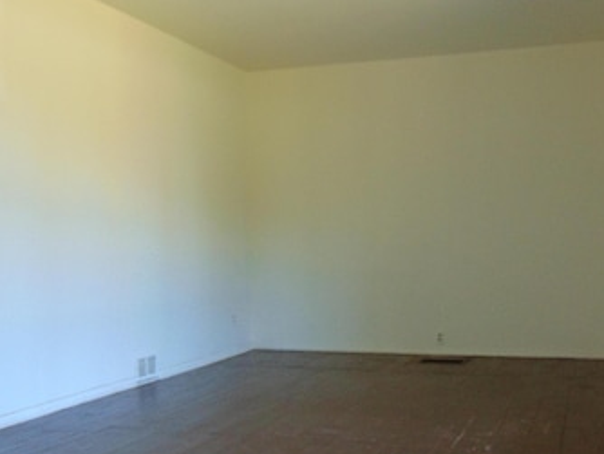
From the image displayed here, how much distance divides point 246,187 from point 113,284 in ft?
8.60

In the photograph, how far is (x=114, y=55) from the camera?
5.66 m

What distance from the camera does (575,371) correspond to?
6.12 meters

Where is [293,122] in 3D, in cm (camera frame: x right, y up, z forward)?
(-9, 106, 779)

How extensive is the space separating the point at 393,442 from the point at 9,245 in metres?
2.56

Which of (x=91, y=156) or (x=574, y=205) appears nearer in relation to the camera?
(x=91, y=156)

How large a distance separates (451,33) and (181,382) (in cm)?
365

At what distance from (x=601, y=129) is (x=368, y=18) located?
2.41 metres

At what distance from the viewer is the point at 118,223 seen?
5.60m

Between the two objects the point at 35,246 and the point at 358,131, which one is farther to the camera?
the point at 358,131

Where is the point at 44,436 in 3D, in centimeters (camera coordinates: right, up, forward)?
(-146, -119, 415)

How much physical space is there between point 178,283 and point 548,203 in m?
3.41

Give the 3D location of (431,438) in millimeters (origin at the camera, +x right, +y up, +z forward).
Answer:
(689, -1132, 3991)

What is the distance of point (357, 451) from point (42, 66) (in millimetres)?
3100

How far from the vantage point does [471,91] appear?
721cm

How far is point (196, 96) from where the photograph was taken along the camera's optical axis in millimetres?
6879

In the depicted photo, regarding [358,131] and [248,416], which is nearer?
[248,416]

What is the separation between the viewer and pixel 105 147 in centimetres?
550

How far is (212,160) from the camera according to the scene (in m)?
7.13

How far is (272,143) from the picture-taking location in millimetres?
7873

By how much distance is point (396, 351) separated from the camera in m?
7.33
